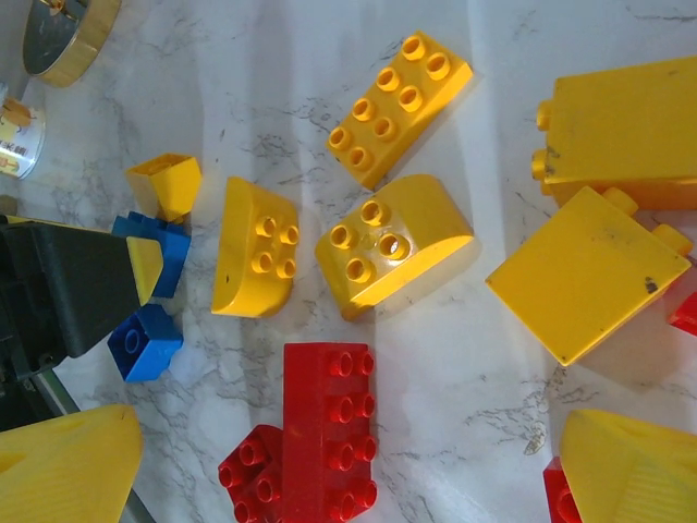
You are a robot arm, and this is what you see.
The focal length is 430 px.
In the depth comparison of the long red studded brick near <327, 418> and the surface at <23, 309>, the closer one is the long red studded brick near <327, 418>.
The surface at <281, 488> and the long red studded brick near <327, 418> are 4 centimetres apart.
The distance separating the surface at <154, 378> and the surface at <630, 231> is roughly 24 centimetres.
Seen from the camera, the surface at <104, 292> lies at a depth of 19 centimetres.
